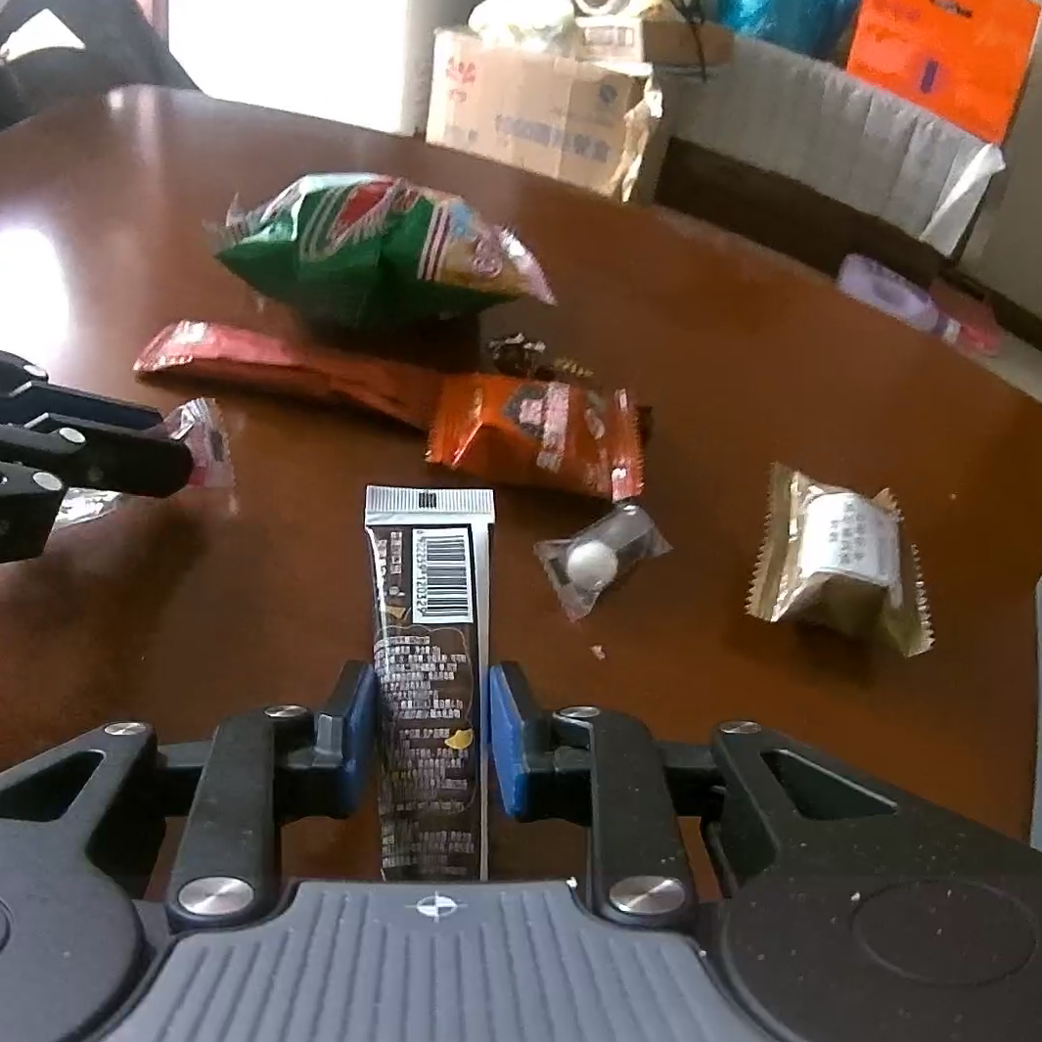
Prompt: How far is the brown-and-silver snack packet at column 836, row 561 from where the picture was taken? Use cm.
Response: About 21.2cm.

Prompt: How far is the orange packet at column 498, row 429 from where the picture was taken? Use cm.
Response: About 25.0cm.

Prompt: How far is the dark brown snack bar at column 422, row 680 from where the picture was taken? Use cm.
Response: About 12.9cm.

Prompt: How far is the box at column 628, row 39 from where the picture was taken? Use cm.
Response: About 128.2cm.

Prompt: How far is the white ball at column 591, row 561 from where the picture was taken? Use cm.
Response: About 23.6cm.

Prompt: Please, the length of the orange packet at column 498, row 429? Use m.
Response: About 0.076m.

